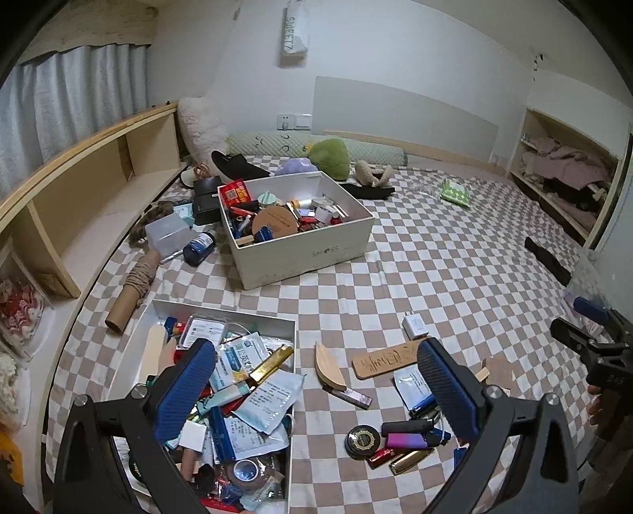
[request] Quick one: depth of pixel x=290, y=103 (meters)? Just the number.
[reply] 0.980
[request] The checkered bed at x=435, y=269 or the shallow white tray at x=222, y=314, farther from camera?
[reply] checkered bed
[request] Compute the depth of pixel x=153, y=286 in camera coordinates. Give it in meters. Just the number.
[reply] 0.434
